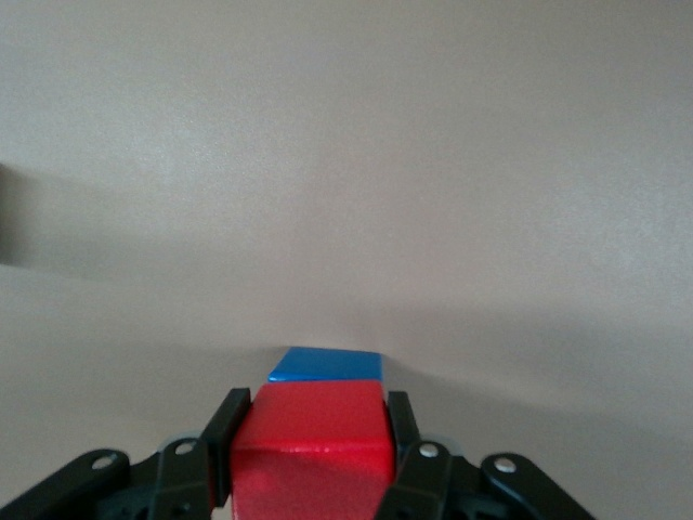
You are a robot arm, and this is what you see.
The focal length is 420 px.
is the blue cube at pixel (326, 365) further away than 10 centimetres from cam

yes

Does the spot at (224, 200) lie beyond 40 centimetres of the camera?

no

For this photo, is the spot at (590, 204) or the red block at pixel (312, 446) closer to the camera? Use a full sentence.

Looking at the spot at (590, 204) and the red block at pixel (312, 446), what sits nearer the lens is the red block at pixel (312, 446).

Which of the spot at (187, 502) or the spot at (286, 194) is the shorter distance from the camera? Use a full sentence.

Between the spot at (187, 502) and the spot at (286, 194), the lens is nearest to the spot at (187, 502).

